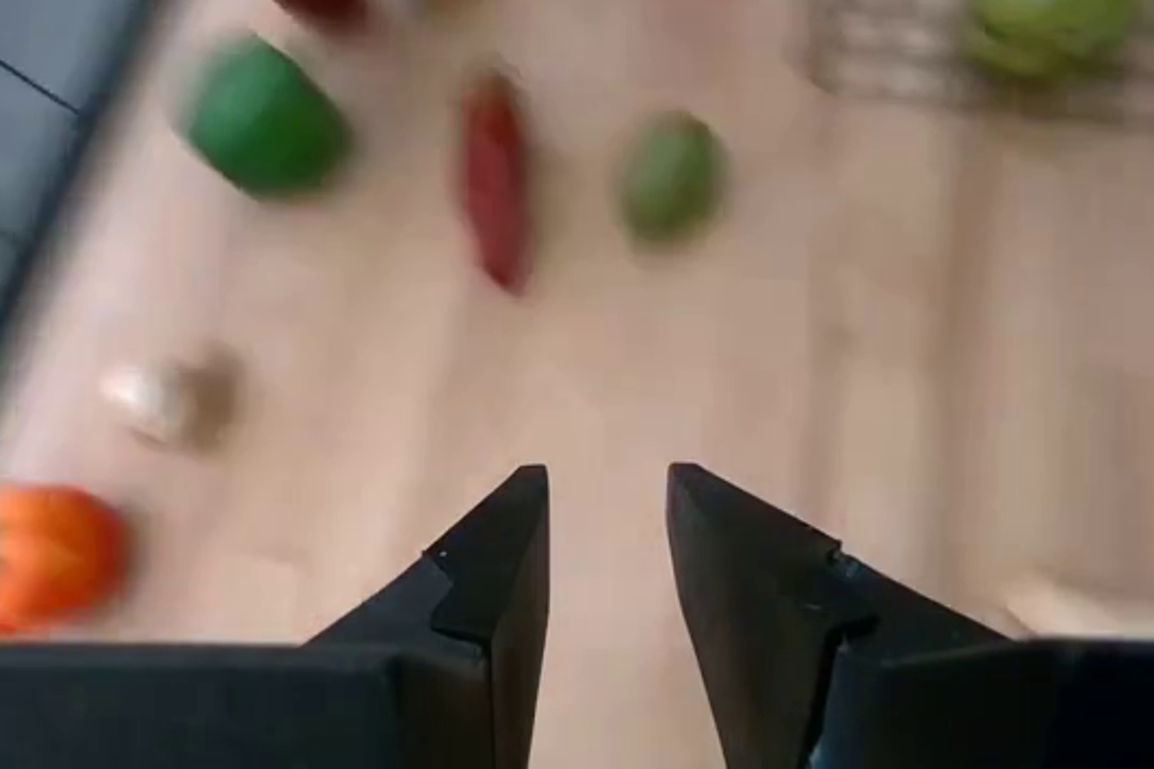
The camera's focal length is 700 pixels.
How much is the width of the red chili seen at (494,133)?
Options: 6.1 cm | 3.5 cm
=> 3.5 cm
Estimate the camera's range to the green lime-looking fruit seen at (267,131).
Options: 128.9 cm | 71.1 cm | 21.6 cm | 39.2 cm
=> 39.2 cm
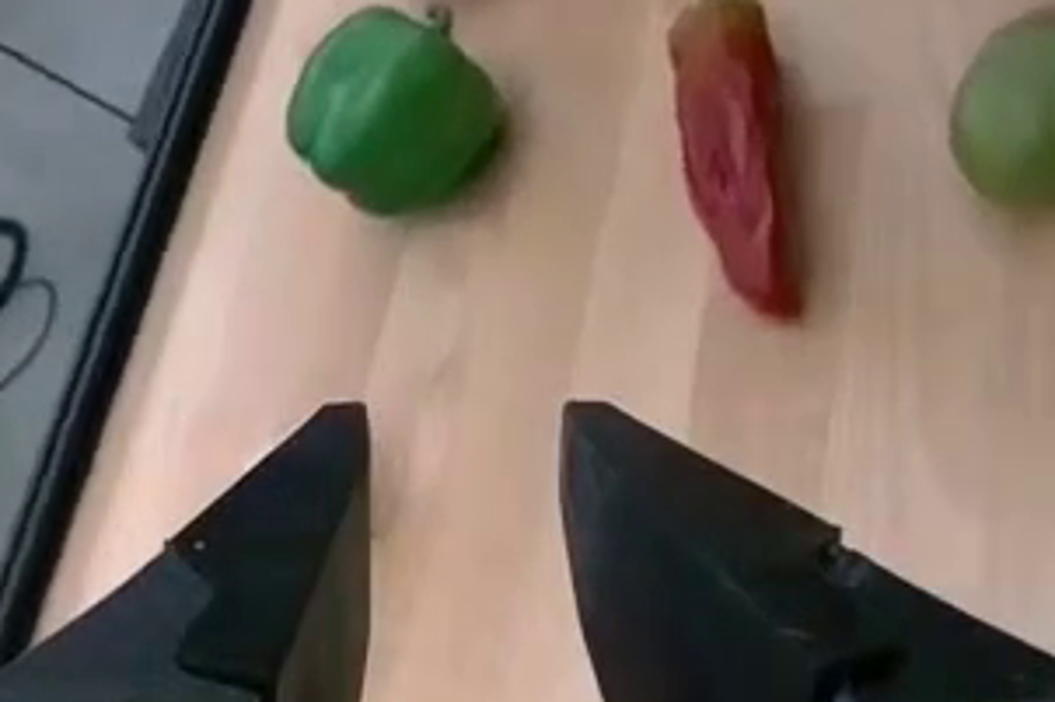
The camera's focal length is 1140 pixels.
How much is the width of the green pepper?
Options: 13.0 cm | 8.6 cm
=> 8.6 cm
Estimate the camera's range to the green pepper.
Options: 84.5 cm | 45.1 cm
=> 45.1 cm
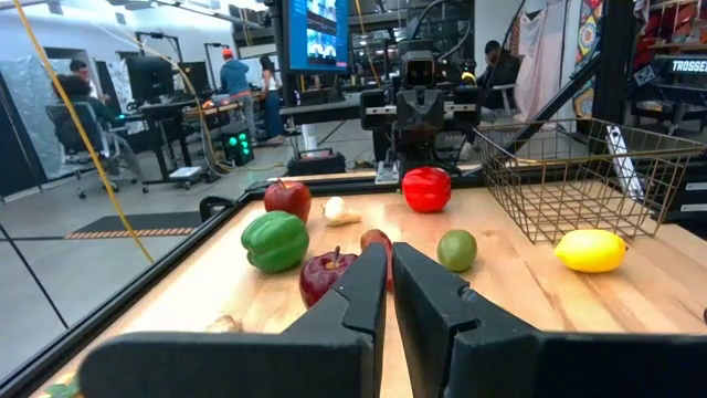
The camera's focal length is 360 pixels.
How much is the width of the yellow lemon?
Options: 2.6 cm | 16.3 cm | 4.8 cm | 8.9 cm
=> 4.8 cm
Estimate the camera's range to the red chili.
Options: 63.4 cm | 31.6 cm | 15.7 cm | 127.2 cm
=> 63.4 cm
